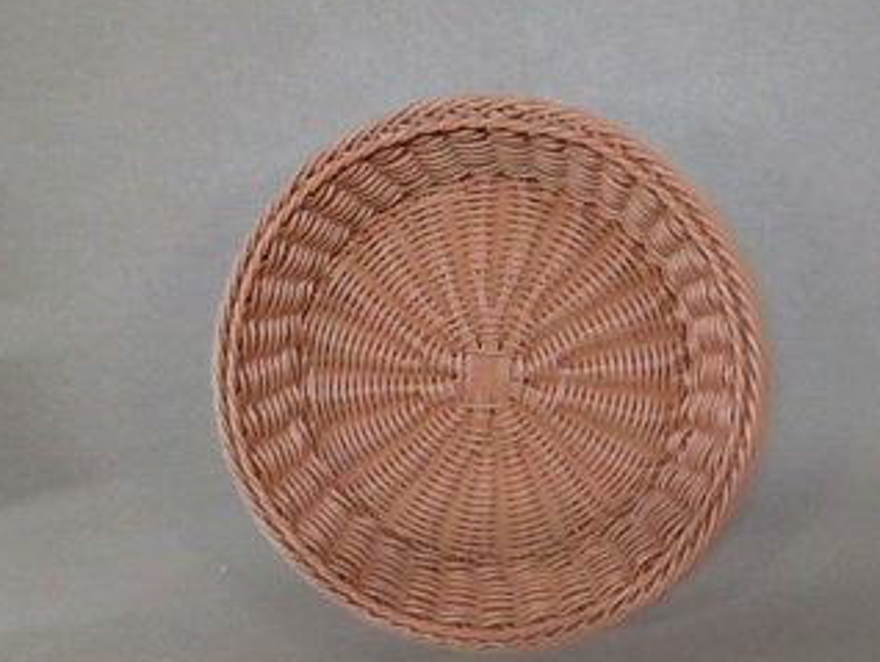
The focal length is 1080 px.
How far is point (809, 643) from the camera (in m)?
0.640
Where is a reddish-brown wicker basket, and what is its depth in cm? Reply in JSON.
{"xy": [491, 336], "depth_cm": 60.6}
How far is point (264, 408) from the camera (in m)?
0.601
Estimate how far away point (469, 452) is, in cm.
61.9
